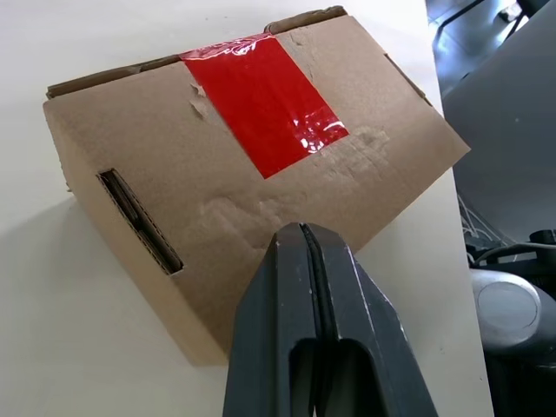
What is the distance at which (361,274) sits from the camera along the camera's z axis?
0.226 feet

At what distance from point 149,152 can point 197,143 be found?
0.014 meters

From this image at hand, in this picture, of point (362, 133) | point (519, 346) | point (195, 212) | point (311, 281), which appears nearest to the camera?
point (311, 281)

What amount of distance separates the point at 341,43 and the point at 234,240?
101 millimetres

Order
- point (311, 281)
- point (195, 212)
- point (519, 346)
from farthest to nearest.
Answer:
point (519, 346)
point (195, 212)
point (311, 281)

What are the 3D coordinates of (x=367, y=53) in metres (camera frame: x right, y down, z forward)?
(0.039, -0.068, 0.148)

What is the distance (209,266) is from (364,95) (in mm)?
93

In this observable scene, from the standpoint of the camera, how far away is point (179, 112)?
0.345 ft

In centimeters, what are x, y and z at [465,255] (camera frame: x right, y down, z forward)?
(11.5, 2.9, 20.8)

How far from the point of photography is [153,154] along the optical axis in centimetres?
9.7

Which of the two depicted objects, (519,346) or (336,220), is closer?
(336,220)

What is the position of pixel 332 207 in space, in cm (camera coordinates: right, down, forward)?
(1.8, -0.1, 11.2)

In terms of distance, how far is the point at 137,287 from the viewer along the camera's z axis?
0.421ft

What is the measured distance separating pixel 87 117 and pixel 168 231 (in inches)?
1.57

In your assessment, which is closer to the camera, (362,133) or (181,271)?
(181,271)

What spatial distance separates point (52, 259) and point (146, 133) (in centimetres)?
6.8

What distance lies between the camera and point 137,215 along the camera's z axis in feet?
0.296

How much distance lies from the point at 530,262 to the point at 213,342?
43.1cm

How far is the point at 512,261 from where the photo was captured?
1.355ft

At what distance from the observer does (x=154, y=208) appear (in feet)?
0.300

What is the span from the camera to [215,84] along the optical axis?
11.4 centimetres

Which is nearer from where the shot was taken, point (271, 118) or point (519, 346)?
point (271, 118)

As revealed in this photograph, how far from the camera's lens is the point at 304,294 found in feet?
0.203
